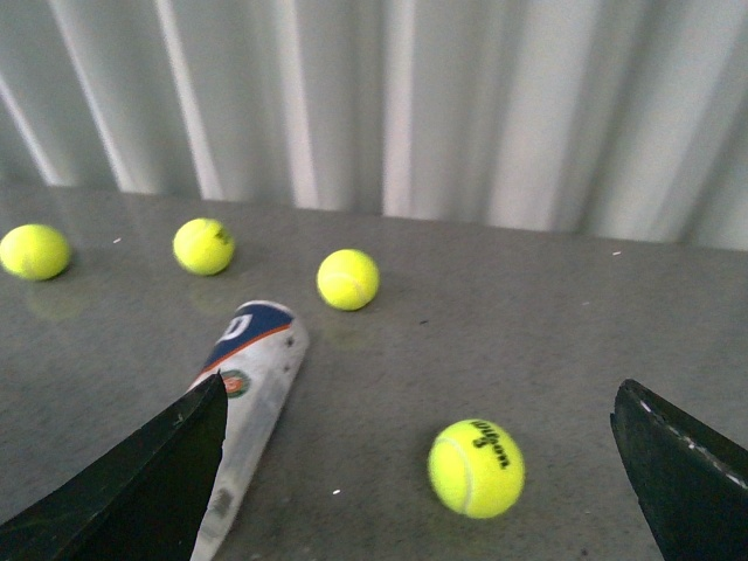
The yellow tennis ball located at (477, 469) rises 6.3 centimetres from the table.
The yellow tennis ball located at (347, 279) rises 6.4 centimetres from the table.
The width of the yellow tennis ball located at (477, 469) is 6.6 centimetres.
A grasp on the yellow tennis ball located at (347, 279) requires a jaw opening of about 6.7 centimetres.
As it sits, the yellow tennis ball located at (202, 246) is 6.5 centimetres tall.
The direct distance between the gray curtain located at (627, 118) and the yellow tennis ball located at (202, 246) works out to 55.2 centimetres.
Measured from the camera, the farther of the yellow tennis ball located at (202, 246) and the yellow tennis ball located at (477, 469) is the yellow tennis ball located at (202, 246).
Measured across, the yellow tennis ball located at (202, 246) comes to 6.8 centimetres.
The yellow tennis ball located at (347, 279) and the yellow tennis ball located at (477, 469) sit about 24.4 centimetres from each other.
